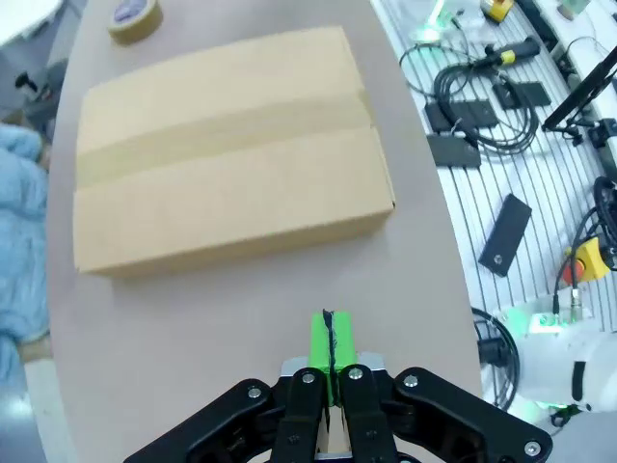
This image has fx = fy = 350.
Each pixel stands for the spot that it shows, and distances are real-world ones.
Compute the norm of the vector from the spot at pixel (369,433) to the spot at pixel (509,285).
About 581 millimeters apart.
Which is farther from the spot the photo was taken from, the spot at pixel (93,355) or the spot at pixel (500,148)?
The spot at pixel (500,148) is more distant.
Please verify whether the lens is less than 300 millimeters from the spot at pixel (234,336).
no
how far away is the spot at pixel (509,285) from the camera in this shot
It's roughly 555 millimeters from the lens.
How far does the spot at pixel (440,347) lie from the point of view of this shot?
About 409 millimeters from the camera.
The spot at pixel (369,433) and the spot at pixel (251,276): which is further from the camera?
The spot at pixel (251,276), I'd say.
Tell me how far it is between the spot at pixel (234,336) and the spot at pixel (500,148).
Somewhere around 576 millimeters.
